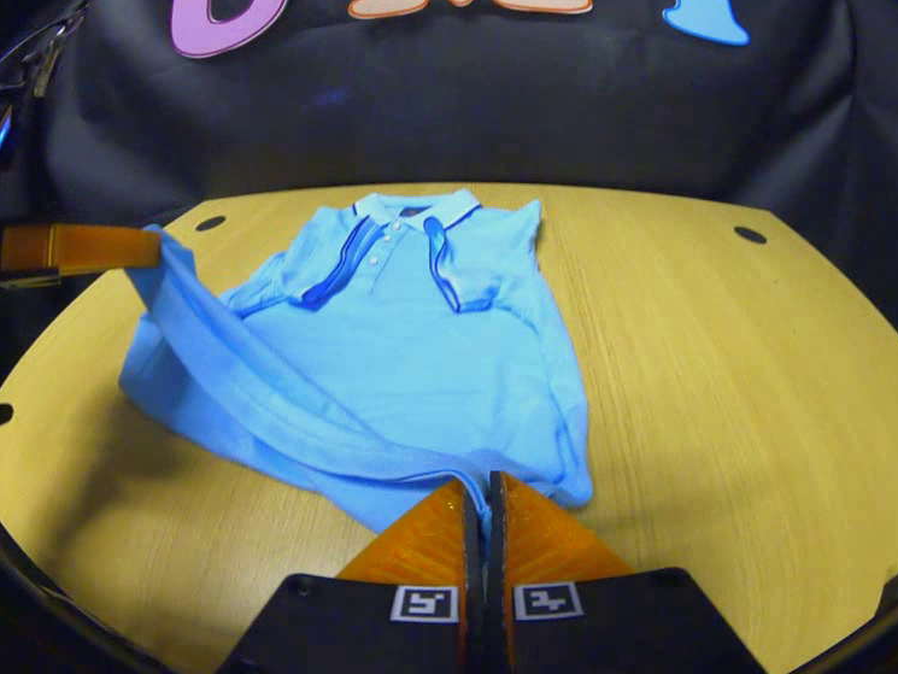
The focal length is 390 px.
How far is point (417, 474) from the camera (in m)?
0.17
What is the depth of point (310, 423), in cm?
19.0
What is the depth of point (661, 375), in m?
0.24
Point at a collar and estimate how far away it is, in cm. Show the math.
Position in the image: (381, 206)
Opposite edges: (356, 213), (479, 207)
Span in the image = √((479 - 356)² + (213 - 207)²) = 123 px
Physical span ≈ 14.9 cm
Distance = focal length × physical span / span in the image = 390 × 14.9 / 123 = 47.2 cm
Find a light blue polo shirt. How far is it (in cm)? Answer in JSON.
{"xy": [370, 375], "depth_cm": 24.0}
